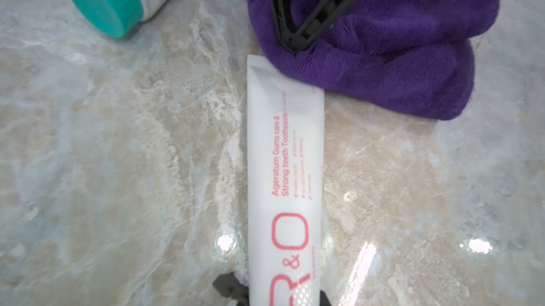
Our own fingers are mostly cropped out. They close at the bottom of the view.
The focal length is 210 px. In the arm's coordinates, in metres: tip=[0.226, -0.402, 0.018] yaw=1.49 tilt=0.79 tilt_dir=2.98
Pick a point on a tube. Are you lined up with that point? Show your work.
Tube: at (285, 184)
Where the gripper would land, going straight down: (285, 297)
Gap right in the image ≈ -0.001 m
Gap up in the image ≈ 0.045 m
Image right, in the arm's axes = (cos(yaw), sin(yaw)) = (cos(1.49), sin(1.49)) = (0.081, 0.997)
Image up, in the arm's axes = (-sin(yaw), cos(yaw)) = (-0.997, 0.081)
Move = gap right × image right + gap up × image up = -0.001 × (0.081, 0.997) + 0.045 × (-0.997, 0.081) = (-0.045, 0.003) m
Target = tip + move = (0.226, -0.402) + (-0.045, 0.003) = (0.181, -0.399) m
Length of the move = √((-0.045)² + 0.003²) = 0.045 m
Lined up (within 0.02 m)? 0.045 ≥ 0.02, so no
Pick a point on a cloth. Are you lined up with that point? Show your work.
Cloth: at (395, 53)
Where the gripper would land, going straight down: (285, 297)
Gap right in the image ≈ 0.066 m
Gap up in the image ≈ 0.125 m
Image right, in the arm's axes = (cos(yaw), sin(yaw)) = (cos(1.49), sin(1.49)) = (0.081, 0.997)
Image up, in the arm's axes = (-sin(yaw), cos(yaw)) = (-0.997, 0.081)
Move = gap right × image right + gap up × image up = 0.066 × (0.081, 0.997) + 0.125 × (-0.997, 0.081) = (-0.119, 0.076) m
Target = tip + move = (0.226, -0.402) + (-0.119, 0.076) = (0.107, -0.326) m
Length of the move = √((-0.119)² + 0.076²) = 0.141 m
Lined up (within 0.02 m)? 0.141 ≥ 0.02, so no
